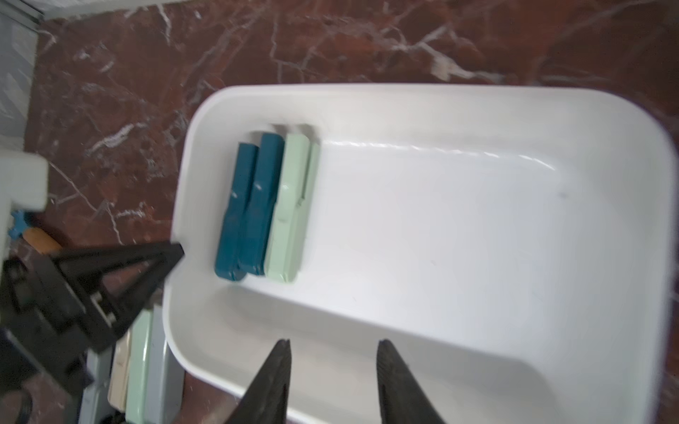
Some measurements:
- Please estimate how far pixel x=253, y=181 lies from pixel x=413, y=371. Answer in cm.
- It comes to 24.3 cm.
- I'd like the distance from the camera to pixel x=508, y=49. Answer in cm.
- It's about 22.3 cm away.
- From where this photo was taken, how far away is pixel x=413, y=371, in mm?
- Roughly 232 mm from the viewpoint.
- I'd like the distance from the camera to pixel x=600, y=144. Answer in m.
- Estimated at 0.164 m.
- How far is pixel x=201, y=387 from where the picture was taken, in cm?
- Maybe 30.0 cm.
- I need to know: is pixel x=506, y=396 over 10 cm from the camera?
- yep
